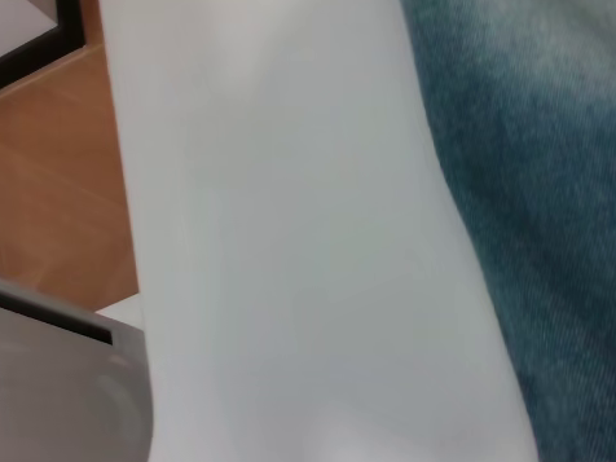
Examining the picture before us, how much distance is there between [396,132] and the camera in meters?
0.269

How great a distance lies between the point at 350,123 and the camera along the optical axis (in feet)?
0.912

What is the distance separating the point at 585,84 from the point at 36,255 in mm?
1264

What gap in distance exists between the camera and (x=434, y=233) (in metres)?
0.251

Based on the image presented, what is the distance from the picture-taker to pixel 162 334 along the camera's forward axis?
0.924 feet

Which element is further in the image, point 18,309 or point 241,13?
point 18,309

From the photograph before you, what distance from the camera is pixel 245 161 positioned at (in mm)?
292

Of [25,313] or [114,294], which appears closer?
[25,313]

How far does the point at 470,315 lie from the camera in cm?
23.7

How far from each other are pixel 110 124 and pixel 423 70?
1213mm

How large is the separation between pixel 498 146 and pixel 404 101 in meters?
0.041

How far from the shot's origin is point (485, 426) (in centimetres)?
22.4

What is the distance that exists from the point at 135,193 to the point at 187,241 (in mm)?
34

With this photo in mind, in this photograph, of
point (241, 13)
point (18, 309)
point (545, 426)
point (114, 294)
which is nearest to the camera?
point (545, 426)

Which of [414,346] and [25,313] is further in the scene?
[25,313]

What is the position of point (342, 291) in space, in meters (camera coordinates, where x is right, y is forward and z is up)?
(0.011, 0.258, -0.020)

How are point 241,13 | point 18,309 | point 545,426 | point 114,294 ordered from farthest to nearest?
point 114,294 → point 18,309 → point 241,13 → point 545,426

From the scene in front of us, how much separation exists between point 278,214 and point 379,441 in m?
0.088

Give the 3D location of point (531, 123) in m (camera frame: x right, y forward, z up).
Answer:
(0.070, 0.244, 0.034)

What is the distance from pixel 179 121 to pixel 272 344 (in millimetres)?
102

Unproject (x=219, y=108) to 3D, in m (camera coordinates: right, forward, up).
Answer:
(-0.034, 0.305, 0.047)

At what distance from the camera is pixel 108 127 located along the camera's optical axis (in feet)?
4.603

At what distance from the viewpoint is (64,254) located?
1.349 m
